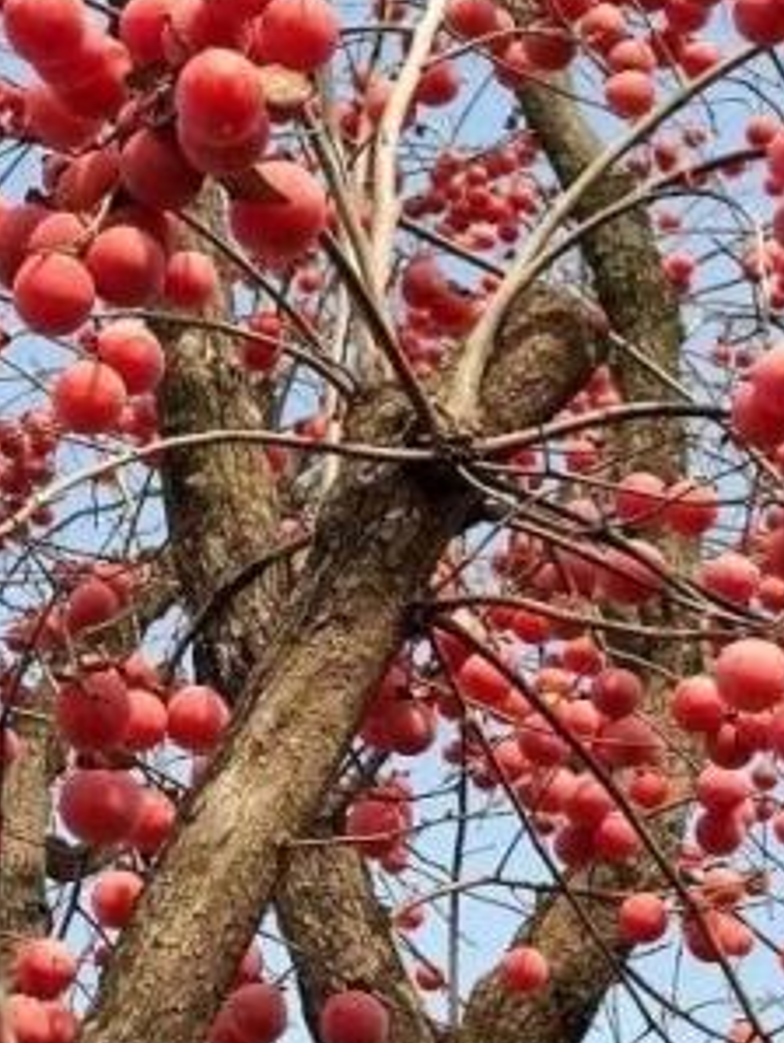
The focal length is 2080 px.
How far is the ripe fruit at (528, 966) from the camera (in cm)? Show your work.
Opposite edges: (499, 969), (550, 969)
Physical size ≈ 9.4 cm
Size in the image = 550 − 499 = 51 px
Distance from the camera = focal length × physical size / size in the image = 2080 × 9.4 / 51 = 383.4 cm
